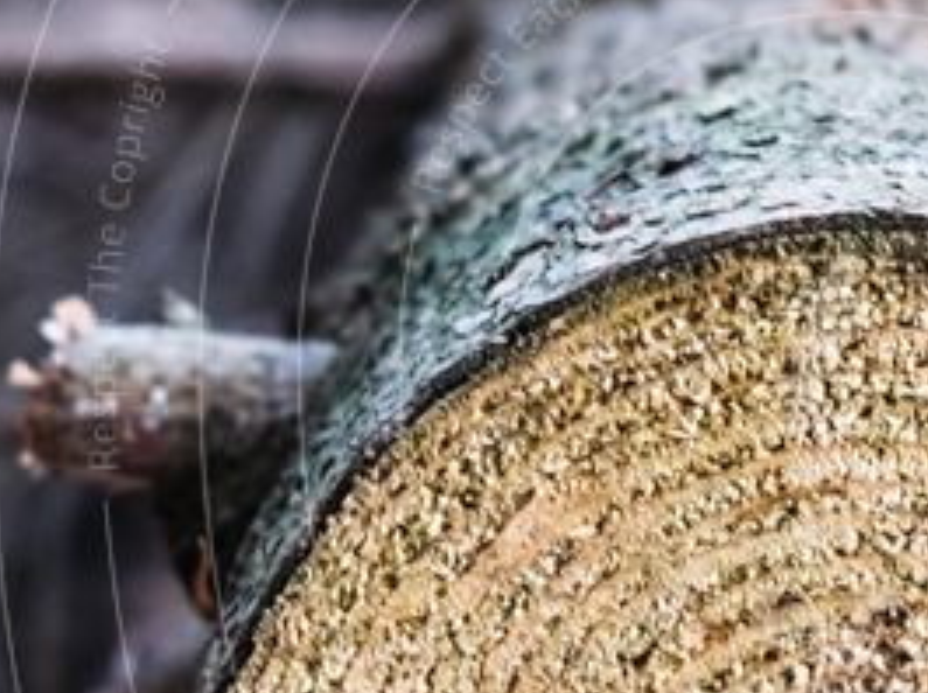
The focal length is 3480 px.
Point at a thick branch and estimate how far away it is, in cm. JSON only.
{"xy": [155, 397], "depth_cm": 53.0}
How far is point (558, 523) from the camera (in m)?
0.45
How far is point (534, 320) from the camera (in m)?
0.45
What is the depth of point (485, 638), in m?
0.46
